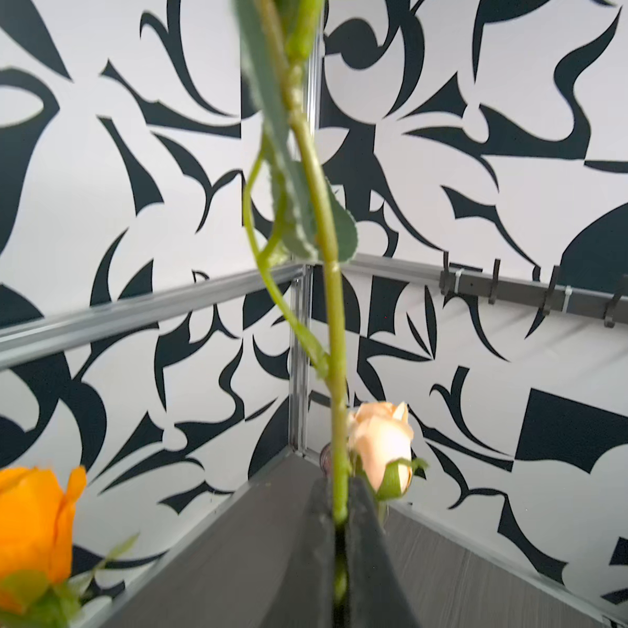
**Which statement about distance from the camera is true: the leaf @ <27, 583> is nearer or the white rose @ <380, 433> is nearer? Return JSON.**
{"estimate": "the leaf is nearer"}

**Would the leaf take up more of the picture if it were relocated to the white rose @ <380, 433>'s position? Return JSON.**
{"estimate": "no"}

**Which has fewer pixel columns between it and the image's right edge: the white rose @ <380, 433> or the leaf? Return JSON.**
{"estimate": "the white rose"}

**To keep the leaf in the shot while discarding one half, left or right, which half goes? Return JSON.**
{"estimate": "right"}

